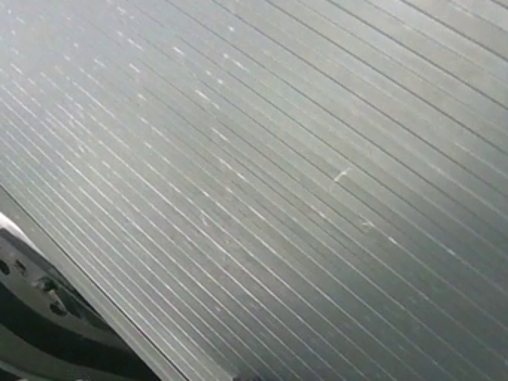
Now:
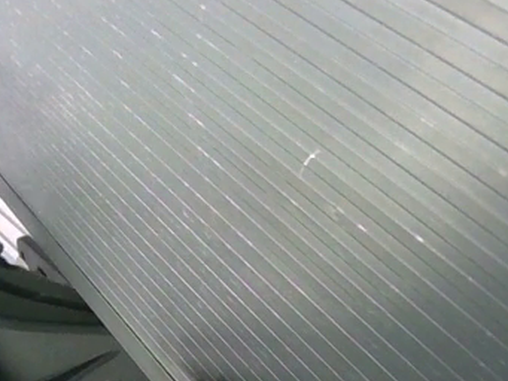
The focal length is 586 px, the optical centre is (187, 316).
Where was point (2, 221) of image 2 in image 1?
out of view
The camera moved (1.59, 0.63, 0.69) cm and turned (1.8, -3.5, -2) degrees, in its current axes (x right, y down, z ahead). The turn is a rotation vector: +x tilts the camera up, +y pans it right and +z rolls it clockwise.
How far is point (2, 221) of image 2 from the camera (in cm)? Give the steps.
In image 1: out of view, so can't triangulate
Estimated depth: about 51.8 cm
